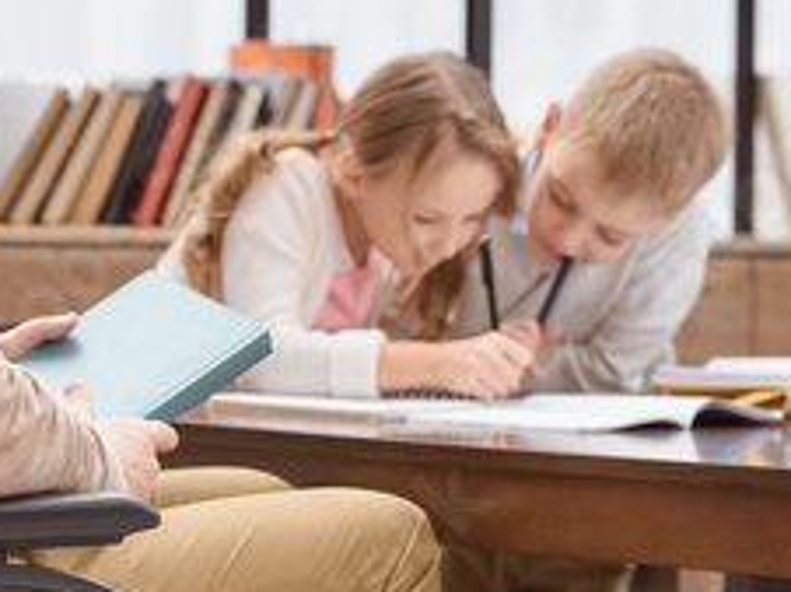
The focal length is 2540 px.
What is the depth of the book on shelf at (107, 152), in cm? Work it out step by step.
Opposite edges: (136, 95), (79, 226)
True span ≈ 19.8 cm
Span in the image = √((136 - 79)² + (226 - 95)²) = 143 px
Distance from the camera = focal length × true span / span in the image = 2540 × 19.8 / 143 = 351.7 cm
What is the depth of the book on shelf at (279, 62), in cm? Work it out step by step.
Opposite edges: (229, 67), (333, 67)
True span ≈ 15.3 cm
Span in the image = 333 - 229 = 104 px
Distance from the camera = focal length × true span / span in the image = 2540 × 15.3 / 104 = 373.7 cm
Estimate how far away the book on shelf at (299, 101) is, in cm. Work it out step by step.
Opposite edges: (309, 80), (294, 131)
True span ≈ 7.5 cm
Span in the image = √((309 - 294)² + (131 - 80)²) = 53 px
Distance from the camera = focal length × true span / span in the image = 2540 × 7.5 / 53 = 359.4 cm
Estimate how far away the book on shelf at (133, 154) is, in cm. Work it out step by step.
Opposite edges: (166, 81), (113, 224)
True span ≈ 21.3 cm
Span in the image = √((166 - 113)² + (224 - 81)²) = 153 px
Distance from the camera = focal length × true span / span in the image = 2540 × 21.3 / 153 = 353.6 cm
